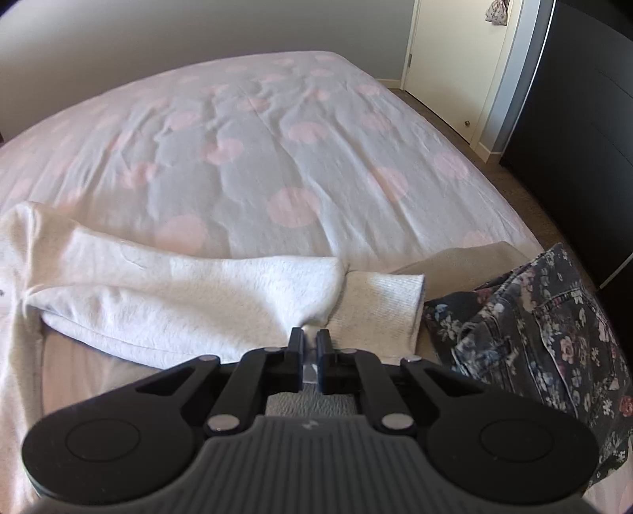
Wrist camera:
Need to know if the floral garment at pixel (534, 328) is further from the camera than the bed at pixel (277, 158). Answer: no
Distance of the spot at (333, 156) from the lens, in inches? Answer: Roughly 17.5 inches.
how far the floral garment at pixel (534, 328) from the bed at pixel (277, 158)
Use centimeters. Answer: Best guess: 40.5 centimeters.
